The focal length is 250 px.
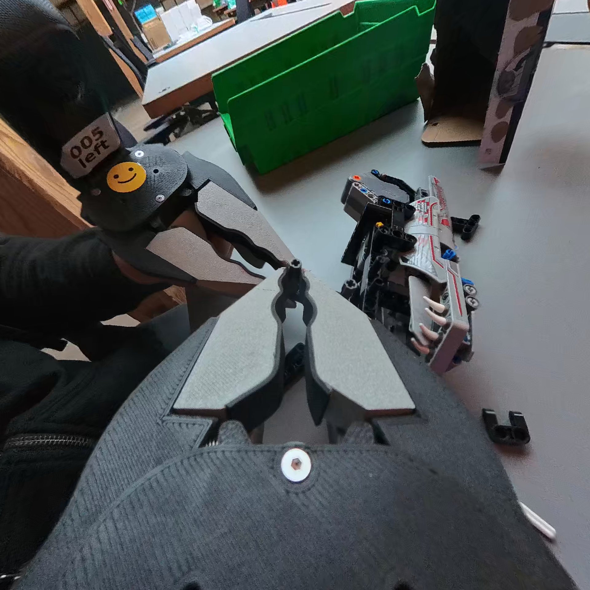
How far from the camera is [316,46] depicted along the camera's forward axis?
439 millimetres

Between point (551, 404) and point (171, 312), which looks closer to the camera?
point (551, 404)

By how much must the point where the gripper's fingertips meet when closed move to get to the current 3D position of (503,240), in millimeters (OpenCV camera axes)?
(165, -29, 43)

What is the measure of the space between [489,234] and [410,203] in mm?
86

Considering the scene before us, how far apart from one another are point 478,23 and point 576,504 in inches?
15.02

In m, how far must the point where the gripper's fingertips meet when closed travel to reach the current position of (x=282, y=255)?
0.015

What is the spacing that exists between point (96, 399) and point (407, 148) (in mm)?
427

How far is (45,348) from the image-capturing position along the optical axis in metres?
0.304

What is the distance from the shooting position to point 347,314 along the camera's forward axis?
9.8 centimetres

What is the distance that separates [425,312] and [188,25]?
161.01 inches

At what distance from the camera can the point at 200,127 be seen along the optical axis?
0.642 m

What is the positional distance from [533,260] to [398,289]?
0.417 feet

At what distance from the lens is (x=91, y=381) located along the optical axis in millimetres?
233

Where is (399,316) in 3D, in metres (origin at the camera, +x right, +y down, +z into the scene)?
(0.058, 0.012, 0.138)

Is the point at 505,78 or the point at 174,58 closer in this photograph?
the point at 505,78

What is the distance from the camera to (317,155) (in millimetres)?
368

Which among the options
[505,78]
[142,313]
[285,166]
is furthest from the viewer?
[142,313]

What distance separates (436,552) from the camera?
0.130ft

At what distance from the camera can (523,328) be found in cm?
15.6

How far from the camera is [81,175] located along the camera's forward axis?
0.512ft

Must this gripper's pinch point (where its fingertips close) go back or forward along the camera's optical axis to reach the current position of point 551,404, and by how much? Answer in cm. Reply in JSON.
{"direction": "back", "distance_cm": 2.2}

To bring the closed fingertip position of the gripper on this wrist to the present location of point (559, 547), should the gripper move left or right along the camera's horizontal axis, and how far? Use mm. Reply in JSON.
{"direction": "right", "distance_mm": 112}

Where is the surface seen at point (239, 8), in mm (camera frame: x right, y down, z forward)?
(-521, -2708, 2336)

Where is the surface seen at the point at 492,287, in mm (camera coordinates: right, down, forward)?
(141, -5, 176)

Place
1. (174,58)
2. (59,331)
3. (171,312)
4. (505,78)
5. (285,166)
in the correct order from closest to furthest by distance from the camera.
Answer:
(505,78)
(59,331)
(285,166)
(171,312)
(174,58)

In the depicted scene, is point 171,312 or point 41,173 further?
point 41,173

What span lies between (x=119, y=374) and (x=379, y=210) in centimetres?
28.3
